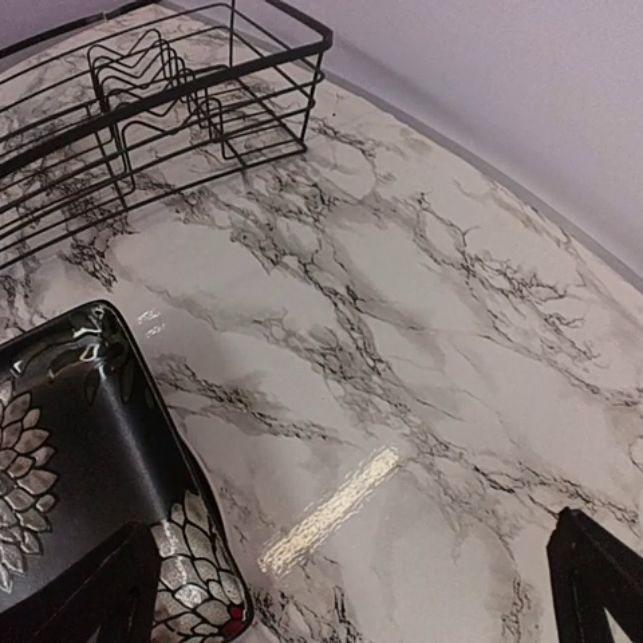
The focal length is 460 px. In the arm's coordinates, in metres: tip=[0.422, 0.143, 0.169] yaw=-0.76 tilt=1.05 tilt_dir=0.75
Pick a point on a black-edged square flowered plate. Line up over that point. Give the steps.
Black-edged square flowered plate: pixel (56, 449)
Where the gripper would land: (324, 571)
Gap right in the picture ≈ -0.147 m
Gap up in the picture ≈ 0.049 m
Picture right, in the arm's axes = (cos(yaw), sin(yaw)) = (cos(-0.76), sin(-0.76)) = (0.725, -0.689)
Picture up, in the arm's axes = (-sin(yaw), cos(yaw)) = (0.689, 0.725)
Move = gap right × picture right + gap up × picture up = -0.147 × (0.725, -0.689) + 0.049 × (0.689, 0.725) = (-0.073, 0.137) m
Goal = tip + move = (0.422, 0.143) + (-0.073, 0.137) = (0.349, 0.280) m
Length of the move = √((-0.073)² + 0.137²) = 0.155 m
Lined up to begin with (within 0.02 m)? 0.155 ≥ 0.02, so no
